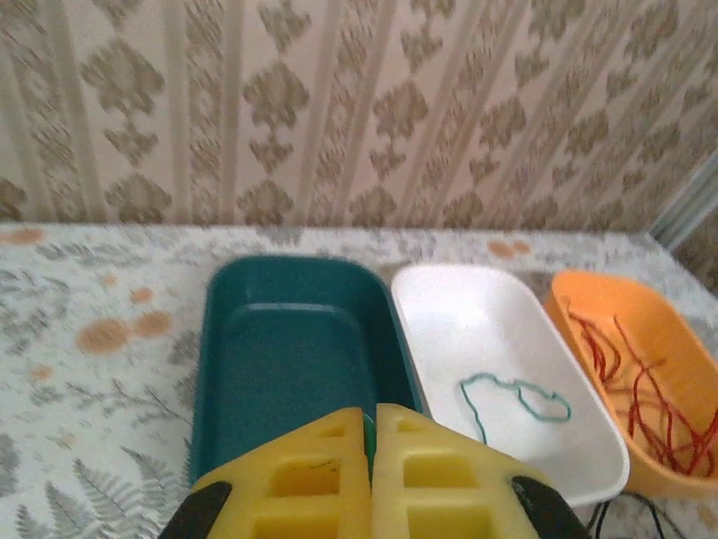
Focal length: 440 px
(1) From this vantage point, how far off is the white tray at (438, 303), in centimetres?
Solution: 49.2
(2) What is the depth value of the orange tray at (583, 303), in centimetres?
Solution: 54.1
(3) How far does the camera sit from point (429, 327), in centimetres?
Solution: 48.1
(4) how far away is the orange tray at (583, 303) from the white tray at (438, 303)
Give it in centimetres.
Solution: 19.7
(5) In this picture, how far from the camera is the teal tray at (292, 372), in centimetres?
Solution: 40.2
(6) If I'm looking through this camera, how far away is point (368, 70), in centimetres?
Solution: 45.5
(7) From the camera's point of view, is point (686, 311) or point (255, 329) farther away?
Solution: point (686, 311)
